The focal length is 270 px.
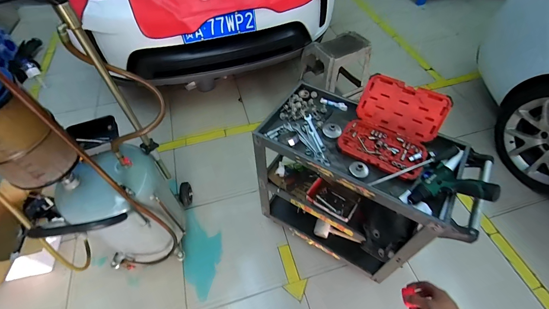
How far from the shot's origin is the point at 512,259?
147.5 centimetres

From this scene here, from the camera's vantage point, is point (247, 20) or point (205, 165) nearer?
point (247, 20)

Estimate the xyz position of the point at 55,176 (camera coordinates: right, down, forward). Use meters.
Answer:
(-0.686, 0.068, 0.850)

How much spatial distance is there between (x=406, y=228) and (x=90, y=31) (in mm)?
1891

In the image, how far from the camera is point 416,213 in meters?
0.821

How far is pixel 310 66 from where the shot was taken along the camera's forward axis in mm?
2020

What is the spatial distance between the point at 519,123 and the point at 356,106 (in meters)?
1.420

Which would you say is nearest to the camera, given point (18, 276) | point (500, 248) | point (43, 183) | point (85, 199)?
point (43, 183)

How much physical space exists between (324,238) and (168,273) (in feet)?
2.702

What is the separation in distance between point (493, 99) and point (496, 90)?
13.7 cm

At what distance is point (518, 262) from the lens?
1.447m

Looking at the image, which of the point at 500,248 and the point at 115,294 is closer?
the point at 115,294

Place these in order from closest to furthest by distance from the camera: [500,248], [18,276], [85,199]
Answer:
[85,199] → [18,276] → [500,248]

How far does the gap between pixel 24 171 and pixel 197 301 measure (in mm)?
978

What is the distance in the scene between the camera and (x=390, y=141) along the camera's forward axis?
3.332 ft

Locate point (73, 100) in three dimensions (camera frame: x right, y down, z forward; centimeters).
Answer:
(-155.6, -41.9, 210.3)

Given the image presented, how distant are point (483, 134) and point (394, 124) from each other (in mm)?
1603

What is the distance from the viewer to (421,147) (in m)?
0.996

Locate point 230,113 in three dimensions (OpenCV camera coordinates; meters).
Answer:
(-0.358, -0.334, 2.198)

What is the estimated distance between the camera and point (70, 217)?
1.018 meters

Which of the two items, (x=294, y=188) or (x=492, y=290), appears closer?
(x=294, y=188)

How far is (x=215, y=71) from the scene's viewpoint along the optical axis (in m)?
2.016

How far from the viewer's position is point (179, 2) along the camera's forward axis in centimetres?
141.2
